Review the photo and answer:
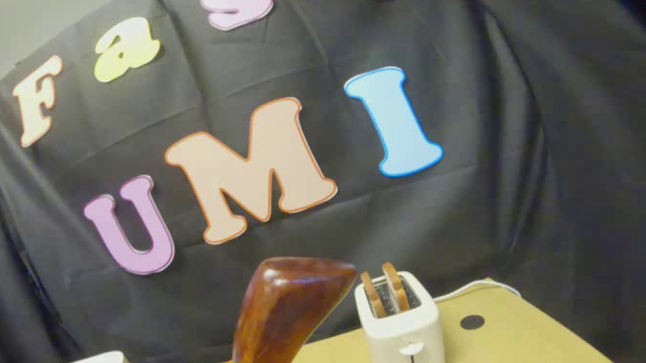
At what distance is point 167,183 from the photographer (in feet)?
2.414

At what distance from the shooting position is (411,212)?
2.506 feet

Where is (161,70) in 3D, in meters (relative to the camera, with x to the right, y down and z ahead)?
(-0.416, -0.372, 0.729)

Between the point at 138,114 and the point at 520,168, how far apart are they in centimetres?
105.4

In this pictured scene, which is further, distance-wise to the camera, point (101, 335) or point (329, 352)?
point (101, 335)

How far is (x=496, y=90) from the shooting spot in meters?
0.745

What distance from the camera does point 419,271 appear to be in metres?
0.757

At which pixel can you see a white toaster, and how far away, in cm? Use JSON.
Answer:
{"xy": [402, 331], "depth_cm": 39.8}

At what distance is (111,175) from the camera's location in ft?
2.381

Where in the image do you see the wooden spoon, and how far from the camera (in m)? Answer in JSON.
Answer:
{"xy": [273, 337], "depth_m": 0.076}

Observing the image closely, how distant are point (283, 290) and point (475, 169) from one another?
0.801 metres

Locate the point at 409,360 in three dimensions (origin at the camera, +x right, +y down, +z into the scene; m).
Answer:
(0.149, 0.299, 0.395)

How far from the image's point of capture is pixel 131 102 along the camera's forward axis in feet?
2.376

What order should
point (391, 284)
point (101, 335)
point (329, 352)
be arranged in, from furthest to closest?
1. point (101, 335)
2. point (329, 352)
3. point (391, 284)

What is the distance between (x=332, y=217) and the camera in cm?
76.5

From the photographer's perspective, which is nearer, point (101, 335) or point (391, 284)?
point (391, 284)

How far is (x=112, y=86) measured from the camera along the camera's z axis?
721 mm

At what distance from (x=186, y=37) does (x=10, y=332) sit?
1123 mm

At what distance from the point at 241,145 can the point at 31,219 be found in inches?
29.84
